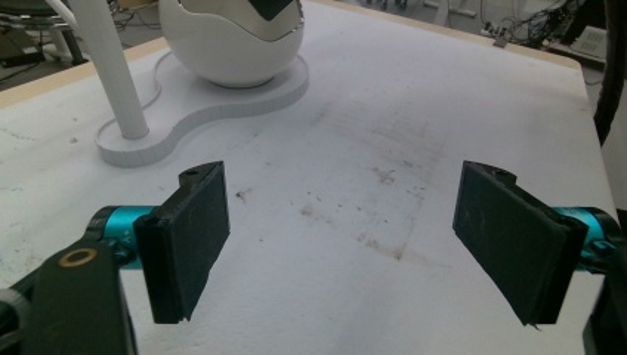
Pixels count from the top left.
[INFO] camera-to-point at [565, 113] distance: 0.379 m
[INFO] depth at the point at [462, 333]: 0.177 m
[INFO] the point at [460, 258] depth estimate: 0.214 m
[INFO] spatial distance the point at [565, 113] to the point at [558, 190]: 0.163 m
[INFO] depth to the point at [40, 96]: 0.310 m
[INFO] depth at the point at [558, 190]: 0.275 m
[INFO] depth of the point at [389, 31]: 0.532 m
